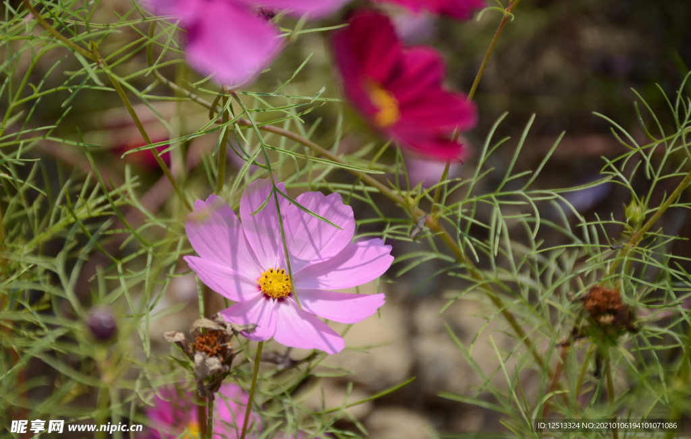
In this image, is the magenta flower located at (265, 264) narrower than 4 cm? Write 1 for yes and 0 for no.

0

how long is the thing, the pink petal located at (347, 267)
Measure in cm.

3.5 cm

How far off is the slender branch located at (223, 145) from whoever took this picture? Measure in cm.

20.7 cm

